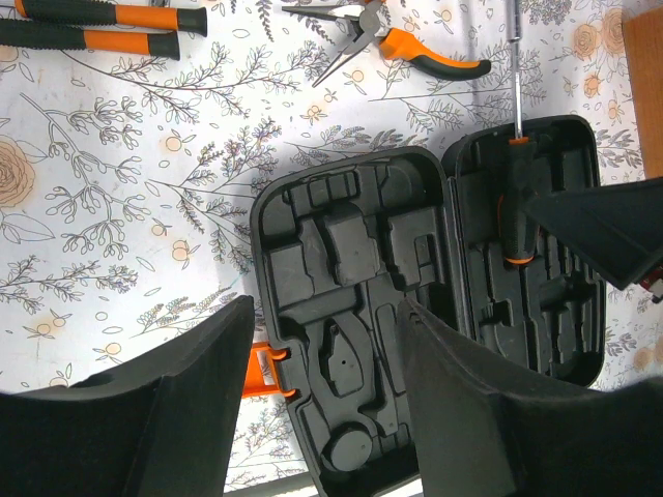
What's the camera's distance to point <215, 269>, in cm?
26.9 cm
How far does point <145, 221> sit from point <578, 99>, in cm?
37.5 cm
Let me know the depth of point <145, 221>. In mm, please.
249 mm
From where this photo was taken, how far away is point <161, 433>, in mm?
69 mm
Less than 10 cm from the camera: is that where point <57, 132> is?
no
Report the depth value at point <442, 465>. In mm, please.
91 mm
